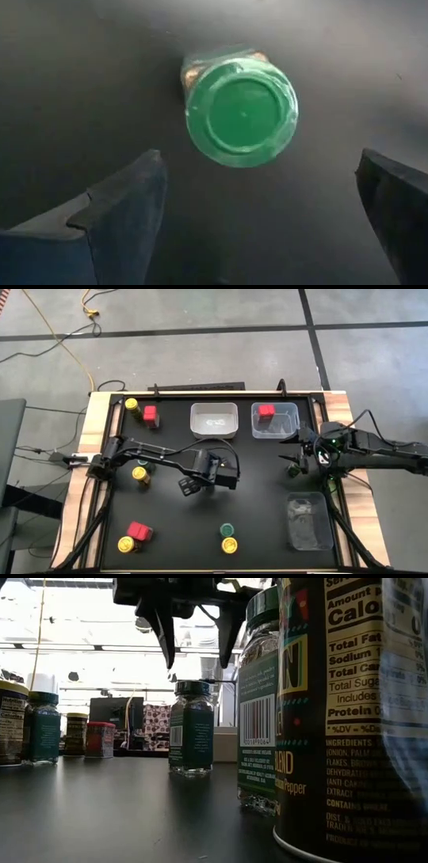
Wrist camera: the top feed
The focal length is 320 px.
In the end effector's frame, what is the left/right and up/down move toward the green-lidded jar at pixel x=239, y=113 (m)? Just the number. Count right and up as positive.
(-0.007, 0.013)

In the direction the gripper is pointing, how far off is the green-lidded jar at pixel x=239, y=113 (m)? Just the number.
0.018

